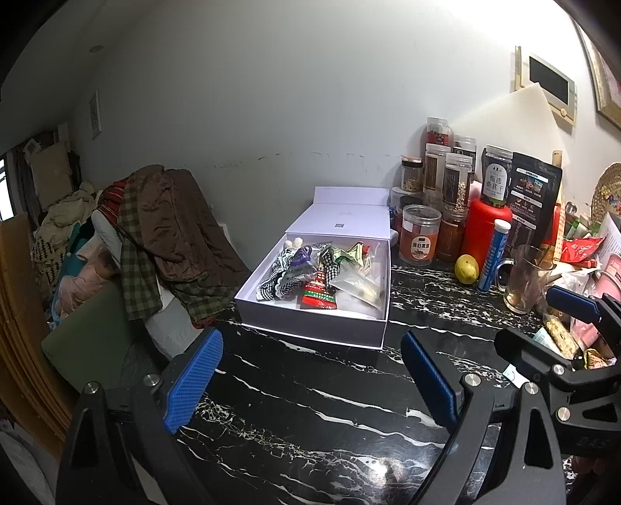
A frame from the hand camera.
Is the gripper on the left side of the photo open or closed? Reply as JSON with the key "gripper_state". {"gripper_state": "open"}
farther from camera: the black marble table located at (311, 427) than the white box located at (311, 311)? Return a boolean. False
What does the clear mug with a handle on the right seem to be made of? Glass or clear plastic
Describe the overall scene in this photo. A dark, white-veined surface stands against a pale wall, with an open box of small packaged items near the middle. Jars, pouches and other household items crowd the right side, while clothes are piled up on the left. Black gripper parts with blue pads reach in from the bottom of the view.
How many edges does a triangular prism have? A triangular prism has nine edges.
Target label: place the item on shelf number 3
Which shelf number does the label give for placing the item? Shelf number 3
